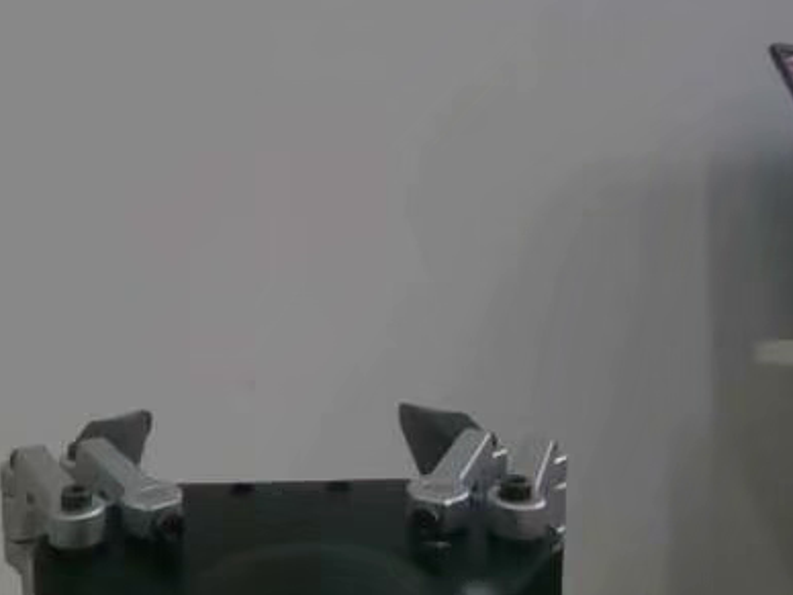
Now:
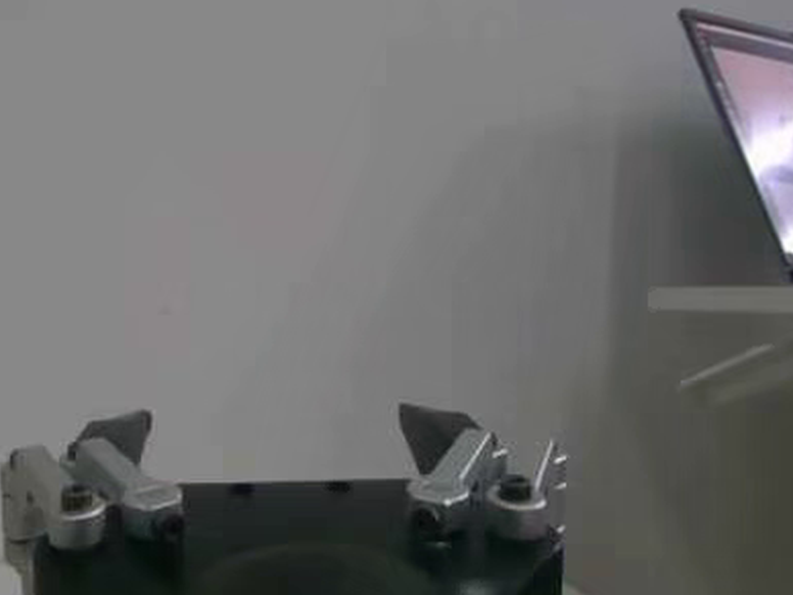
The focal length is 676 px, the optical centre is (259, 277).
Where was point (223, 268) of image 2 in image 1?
[307, 339]
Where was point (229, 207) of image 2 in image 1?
[310, 278]
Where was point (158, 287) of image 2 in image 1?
[243, 361]
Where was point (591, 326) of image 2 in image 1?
[695, 380]
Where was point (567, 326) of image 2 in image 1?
[668, 381]
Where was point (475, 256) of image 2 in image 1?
[564, 313]
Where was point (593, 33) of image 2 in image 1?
[675, 76]
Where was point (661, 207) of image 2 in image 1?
[763, 250]
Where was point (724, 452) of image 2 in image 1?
out of view
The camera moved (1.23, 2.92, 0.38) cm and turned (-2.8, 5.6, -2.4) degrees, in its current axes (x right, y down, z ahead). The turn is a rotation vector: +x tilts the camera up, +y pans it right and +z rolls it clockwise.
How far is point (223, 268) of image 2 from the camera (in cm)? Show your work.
In image 1: (307, 339)
Lens distortion: small
Corrected for the turn = (307, 339) rotated by (2.8, -5.6, 2.4) degrees = (239, 306)
Shift in y = 306 - 268 = 38 px
Pixels from centre = 306 - 277 = 29 px
Depth = (focal length * move down - pixels from centre * move ahead) / shift = (676 * 2.92 - 29 * 0.38) / 38 = (1973.92 - 11.02) / 38 = 1962.9 / 38 = 51.7 cm
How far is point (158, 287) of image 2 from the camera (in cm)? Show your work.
In image 1: (243, 361)
Lens distortion: small
Corrected for the turn = (243, 361) rotated by (2.8, -5.6, 2.4) degrees = (174, 326)
Shift in y = 326 - 287 = 39 px
Pixels from centre = 326 - 277 = 49 px
Depth = (focal length * move down - pixels from centre * move ahead) / shift = (676 * 2.92 - 49 * 0.38) / 39 = (1973.92 - 18.62) / 39 = 1955.3 / 39 = 50.1 cm
